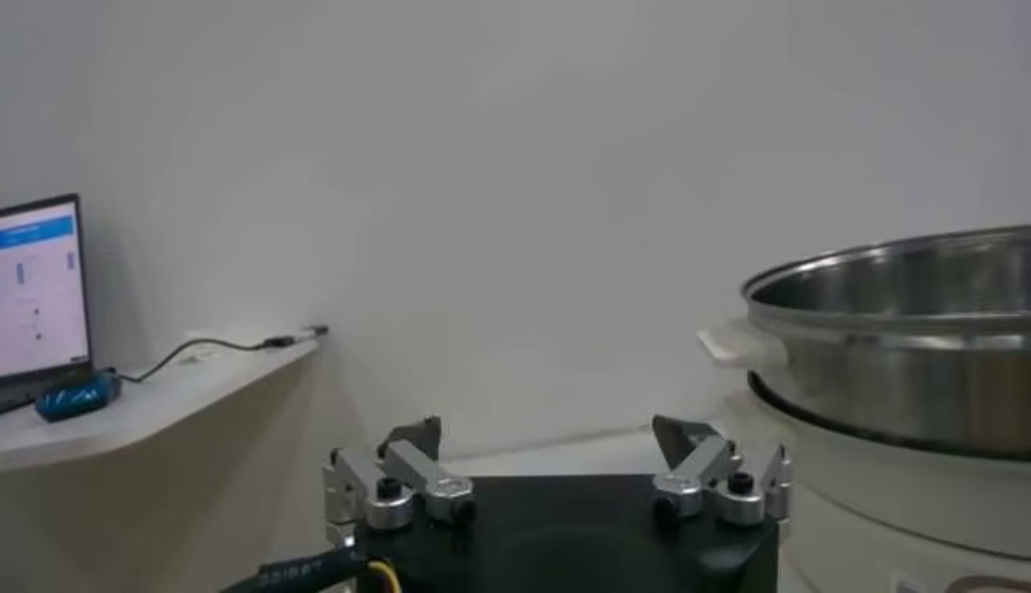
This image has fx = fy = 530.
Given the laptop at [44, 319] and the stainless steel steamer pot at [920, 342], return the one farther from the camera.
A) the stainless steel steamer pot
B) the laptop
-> B
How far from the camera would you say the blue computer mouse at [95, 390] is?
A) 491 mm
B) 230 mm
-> A
